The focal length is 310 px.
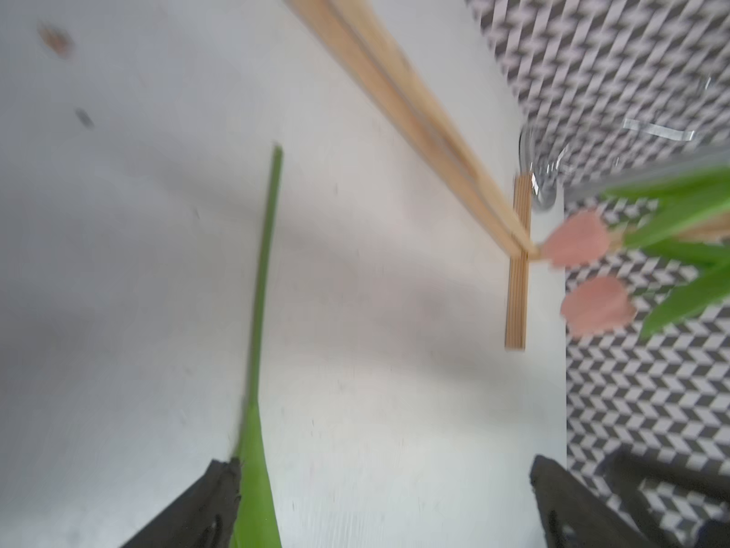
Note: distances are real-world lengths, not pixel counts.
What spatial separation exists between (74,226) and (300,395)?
13.8cm

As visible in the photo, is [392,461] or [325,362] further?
[392,461]

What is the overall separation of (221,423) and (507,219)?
1.213 feet

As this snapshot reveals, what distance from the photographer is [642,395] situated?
1.895 ft

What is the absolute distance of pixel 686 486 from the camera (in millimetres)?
124

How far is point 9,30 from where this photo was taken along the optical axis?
12.9cm

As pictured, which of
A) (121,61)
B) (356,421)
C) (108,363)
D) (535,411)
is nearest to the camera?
(108,363)

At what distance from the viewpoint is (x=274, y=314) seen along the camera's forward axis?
0.190 m

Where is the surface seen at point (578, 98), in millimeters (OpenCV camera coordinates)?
(369, -283, 546)

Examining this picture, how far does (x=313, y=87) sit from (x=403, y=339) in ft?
0.668

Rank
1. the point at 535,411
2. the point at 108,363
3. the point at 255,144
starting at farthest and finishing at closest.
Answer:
the point at 535,411 > the point at 255,144 > the point at 108,363

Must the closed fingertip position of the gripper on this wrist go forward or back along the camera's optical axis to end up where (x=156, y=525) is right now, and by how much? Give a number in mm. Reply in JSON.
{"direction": "back", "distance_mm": 29}

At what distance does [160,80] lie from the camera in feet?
0.539

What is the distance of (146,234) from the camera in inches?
5.87

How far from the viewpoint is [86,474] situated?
121 millimetres

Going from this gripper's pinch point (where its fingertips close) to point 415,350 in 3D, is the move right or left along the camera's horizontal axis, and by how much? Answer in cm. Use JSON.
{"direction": "right", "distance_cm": 4.8}

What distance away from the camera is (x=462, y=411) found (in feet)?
1.096

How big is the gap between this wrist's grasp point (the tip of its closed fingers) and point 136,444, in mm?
112

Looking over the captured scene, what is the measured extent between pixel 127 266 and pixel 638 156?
85.7 cm

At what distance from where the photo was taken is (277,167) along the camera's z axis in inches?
8.14

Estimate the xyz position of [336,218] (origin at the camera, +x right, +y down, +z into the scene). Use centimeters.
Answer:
(-2.1, -3.9, 23.8)

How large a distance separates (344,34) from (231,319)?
20.5 centimetres

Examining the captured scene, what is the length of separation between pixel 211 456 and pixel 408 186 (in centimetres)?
26.2

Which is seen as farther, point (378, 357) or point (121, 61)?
point (378, 357)

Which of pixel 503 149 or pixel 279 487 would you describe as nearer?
pixel 279 487

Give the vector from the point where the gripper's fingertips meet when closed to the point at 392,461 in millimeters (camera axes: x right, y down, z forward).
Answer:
(22, 90, 155)

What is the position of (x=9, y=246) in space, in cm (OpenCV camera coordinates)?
(-13.4, -0.9, 11.8)
